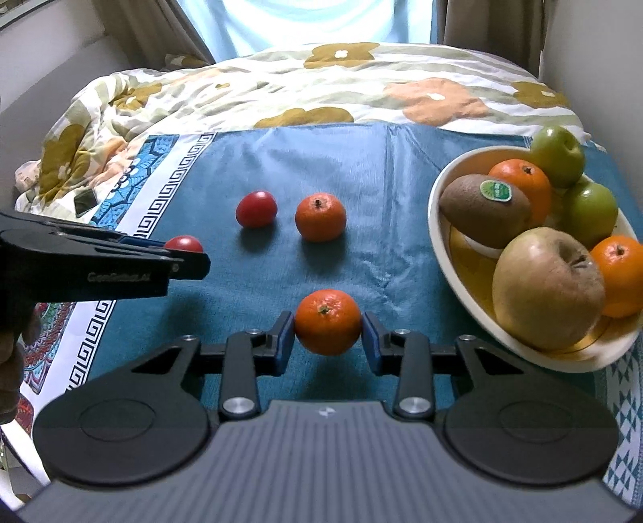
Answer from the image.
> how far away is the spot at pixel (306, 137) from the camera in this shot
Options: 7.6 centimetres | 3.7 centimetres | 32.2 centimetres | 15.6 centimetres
32.2 centimetres
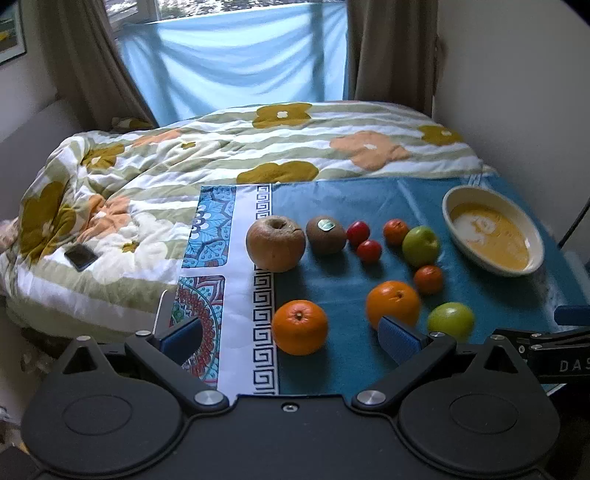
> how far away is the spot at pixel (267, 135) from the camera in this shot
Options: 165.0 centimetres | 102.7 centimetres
102.7 centimetres
